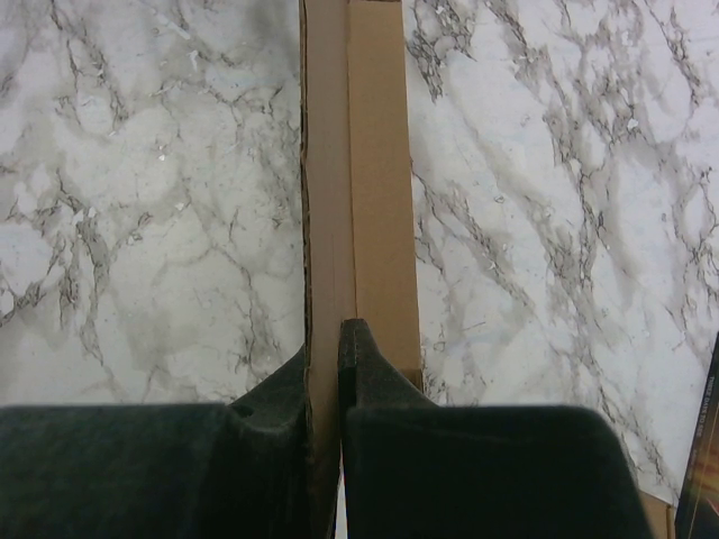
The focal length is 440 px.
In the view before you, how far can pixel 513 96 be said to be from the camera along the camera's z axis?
39.5 cm

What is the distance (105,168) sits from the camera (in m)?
0.352

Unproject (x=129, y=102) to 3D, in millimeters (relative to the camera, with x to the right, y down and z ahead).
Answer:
(-192, -140, 362)

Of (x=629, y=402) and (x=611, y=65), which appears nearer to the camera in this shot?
(x=629, y=402)

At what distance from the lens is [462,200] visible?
0.376m

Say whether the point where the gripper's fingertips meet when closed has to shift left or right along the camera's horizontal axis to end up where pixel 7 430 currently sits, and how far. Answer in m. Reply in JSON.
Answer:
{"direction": "left", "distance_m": 0.020}

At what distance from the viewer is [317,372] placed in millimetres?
95

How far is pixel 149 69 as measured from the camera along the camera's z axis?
368 mm

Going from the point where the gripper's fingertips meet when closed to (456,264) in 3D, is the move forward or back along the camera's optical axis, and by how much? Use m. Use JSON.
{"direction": "forward", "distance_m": 0.218}

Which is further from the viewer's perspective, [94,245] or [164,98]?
[164,98]

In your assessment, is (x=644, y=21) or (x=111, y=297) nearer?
(x=111, y=297)

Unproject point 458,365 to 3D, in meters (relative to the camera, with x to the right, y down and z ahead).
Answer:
(0.078, 0.076, 0.356)

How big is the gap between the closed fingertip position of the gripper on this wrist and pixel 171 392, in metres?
0.240

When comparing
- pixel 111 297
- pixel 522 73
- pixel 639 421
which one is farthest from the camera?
pixel 522 73

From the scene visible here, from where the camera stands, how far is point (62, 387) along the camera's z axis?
32.6 cm

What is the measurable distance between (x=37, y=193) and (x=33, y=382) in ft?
0.478

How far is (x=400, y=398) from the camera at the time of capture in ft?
0.267

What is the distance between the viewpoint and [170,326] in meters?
0.340

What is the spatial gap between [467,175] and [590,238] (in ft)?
0.394

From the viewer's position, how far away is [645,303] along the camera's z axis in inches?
14.88

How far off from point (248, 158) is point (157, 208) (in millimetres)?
83

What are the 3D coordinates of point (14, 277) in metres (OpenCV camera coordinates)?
(-0.266, 0.005, 0.334)

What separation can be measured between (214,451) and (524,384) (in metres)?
0.364

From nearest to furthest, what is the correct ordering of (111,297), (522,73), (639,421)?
1. (111,297)
2. (639,421)
3. (522,73)

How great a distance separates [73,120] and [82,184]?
0.181 ft

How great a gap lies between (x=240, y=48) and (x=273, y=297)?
216 millimetres

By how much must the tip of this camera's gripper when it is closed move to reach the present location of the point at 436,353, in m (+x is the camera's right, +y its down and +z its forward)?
(0.067, 0.047, 0.206)
